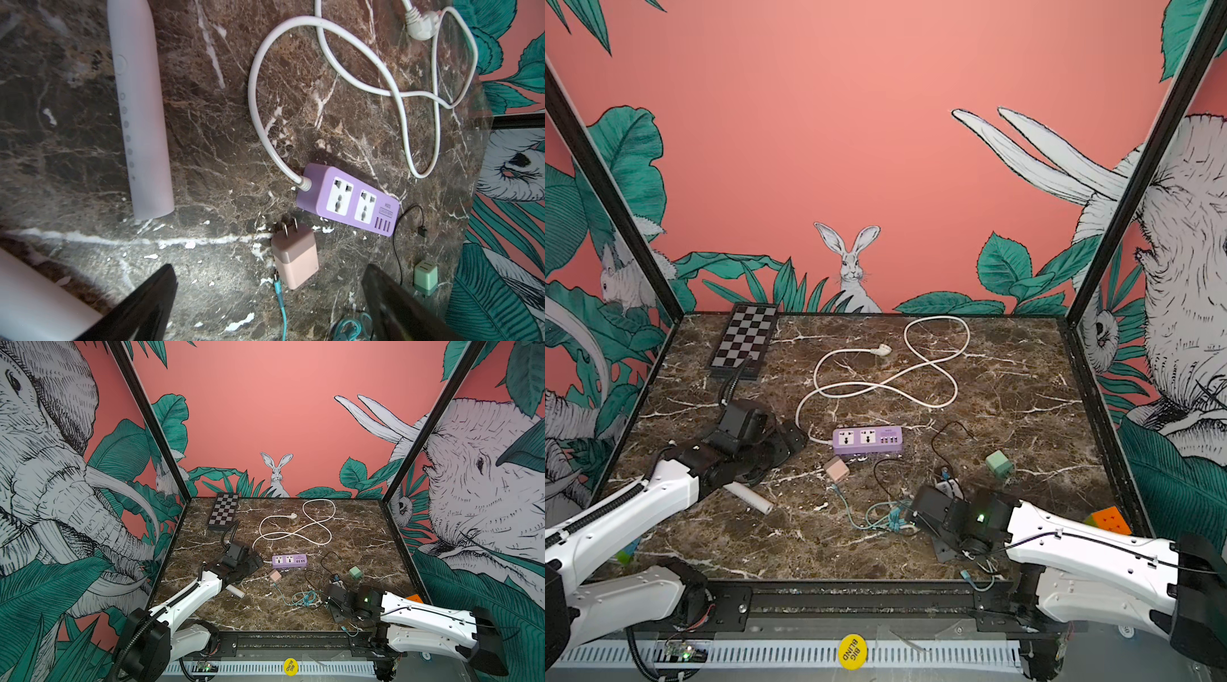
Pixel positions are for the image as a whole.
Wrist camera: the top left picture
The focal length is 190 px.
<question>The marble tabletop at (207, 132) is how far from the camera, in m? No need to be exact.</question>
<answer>Around 0.16 metres.</answer>
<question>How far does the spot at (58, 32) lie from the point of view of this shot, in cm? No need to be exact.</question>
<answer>I'd say 11 centimetres.</answer>
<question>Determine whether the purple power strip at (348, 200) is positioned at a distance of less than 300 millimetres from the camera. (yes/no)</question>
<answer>Yes.</answer>
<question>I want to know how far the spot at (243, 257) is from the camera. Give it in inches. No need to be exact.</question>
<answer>I'd estimate 7 inches.</answer>
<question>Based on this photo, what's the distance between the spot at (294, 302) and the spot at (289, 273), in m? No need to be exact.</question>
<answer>Straight line: 0.07 metres.</answer>
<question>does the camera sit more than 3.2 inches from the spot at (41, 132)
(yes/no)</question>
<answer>Yes.</answer>
